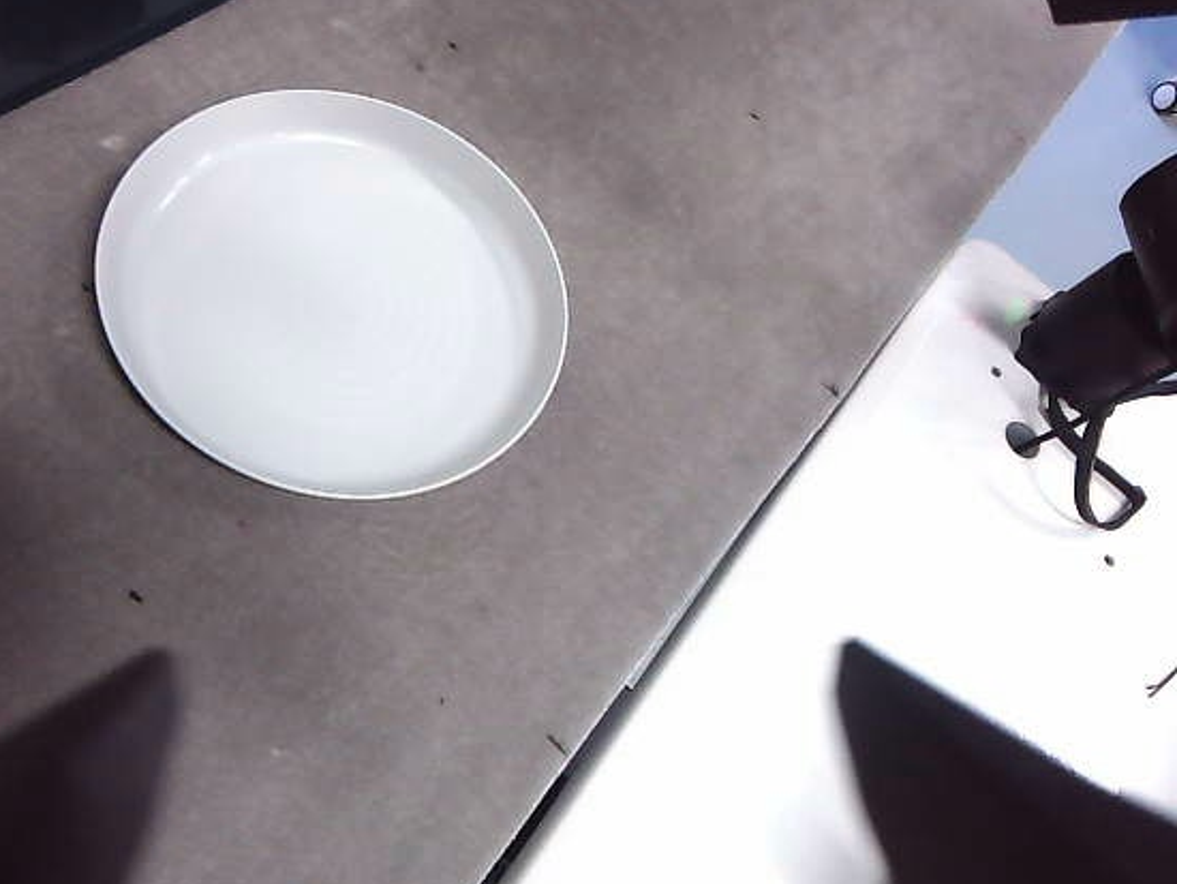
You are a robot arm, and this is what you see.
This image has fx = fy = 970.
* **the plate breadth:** 18.8 centimeters
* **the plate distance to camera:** 40.2 centimeters
